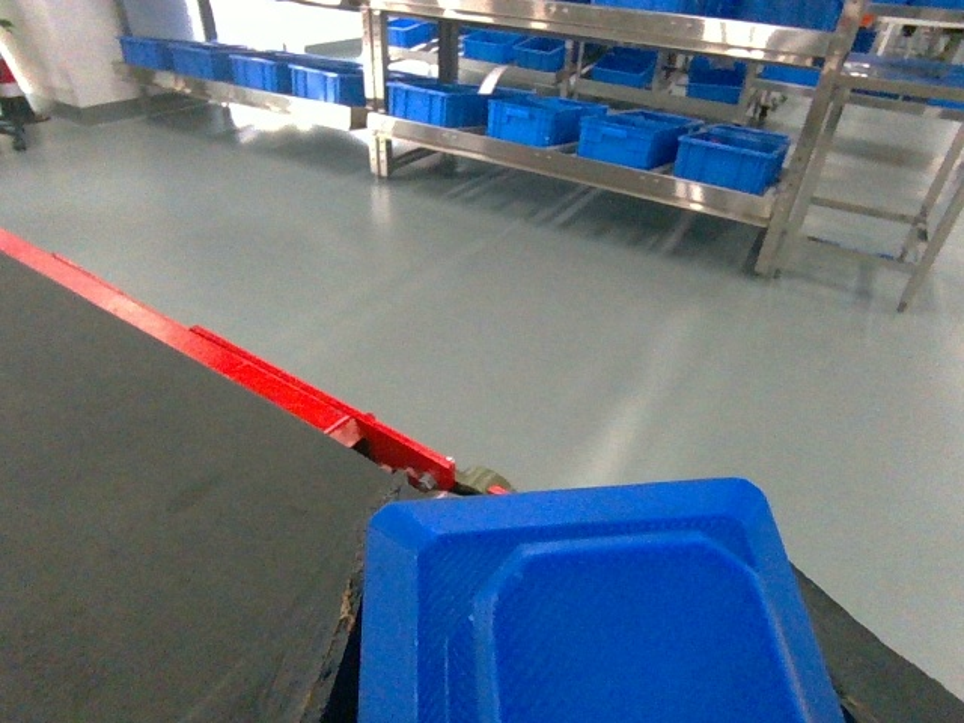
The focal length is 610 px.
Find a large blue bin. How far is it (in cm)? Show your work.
Location: (643, 603)
Edge pixels: (365, 600), (800, 600)
Size in pixels = 800 - 365 = 435 px
Actual size ~ 4.7 cm
Distance = focal length * actual size / size in pixels = 610 * 4.7 / 435 = 6.6 cm
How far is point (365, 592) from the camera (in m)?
0.067
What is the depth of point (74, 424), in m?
0.479
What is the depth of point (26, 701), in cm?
30.9
